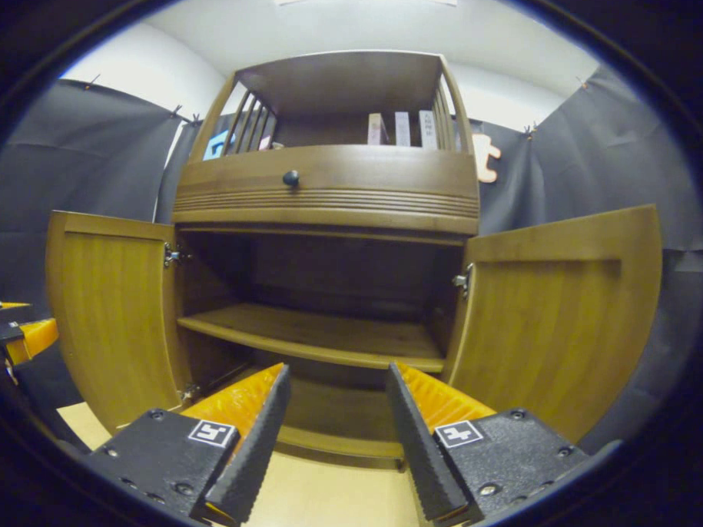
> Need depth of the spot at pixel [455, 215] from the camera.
The camera is 29.8 cm from the spot at pixel [455, 215].
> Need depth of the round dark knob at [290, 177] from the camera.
The camera is 31.3 cm from the round dark knob at [290, 177].
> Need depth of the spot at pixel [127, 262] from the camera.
The camera is 26.2 cm from the spot at pixel [127, 262].
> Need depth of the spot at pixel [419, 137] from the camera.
The camera is 58.9 cm from the spot at pixel [419, 137].
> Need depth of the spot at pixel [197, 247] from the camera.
The camera is 43.6 cm from the spot at pixel [197, 247].
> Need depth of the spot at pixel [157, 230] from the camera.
The camera is 31.9 cm from the spot at pixel [157, 230].
